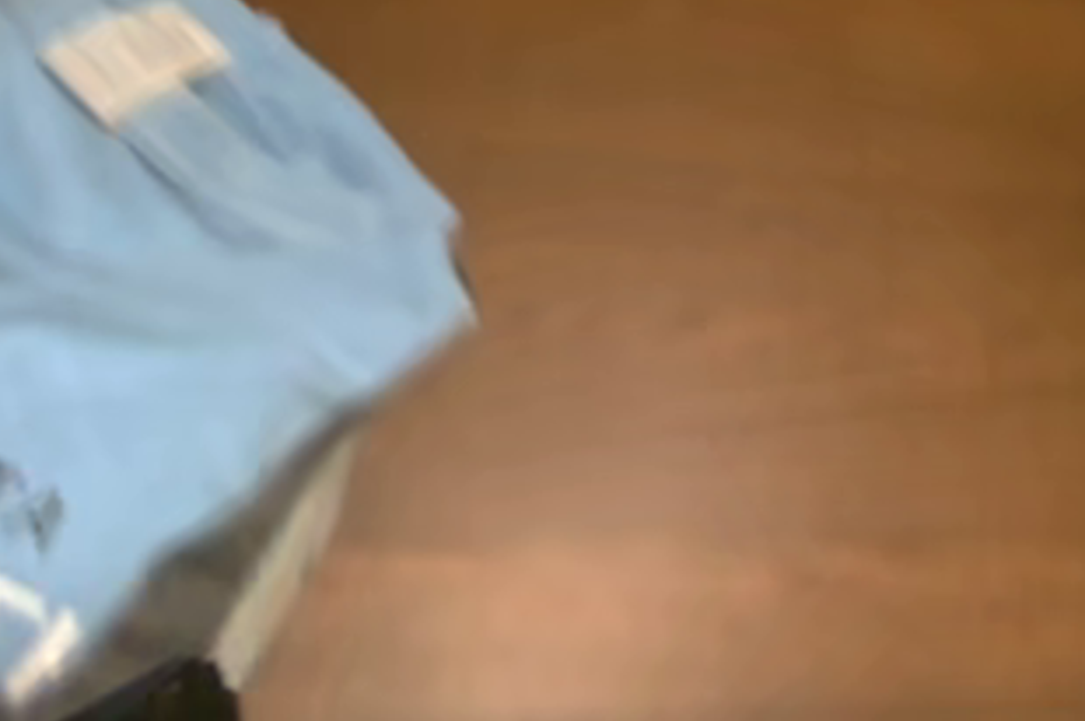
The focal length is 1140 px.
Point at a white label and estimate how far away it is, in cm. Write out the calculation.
Position in the image: (127, 57)
Opposite edges: (72, 90), (196, 25)
Span in pixels = sqrt((196 - 72)^2 + (90 - 25)^2) = 140 px
True span ≈ 4.2 cm
Distance from the camera = focal length * true span / span in pixels = 1140 * 4.2 / 140 = 34.2 cm
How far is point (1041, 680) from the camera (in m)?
0.57
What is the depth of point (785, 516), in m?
0.56
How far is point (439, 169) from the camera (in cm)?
56.8
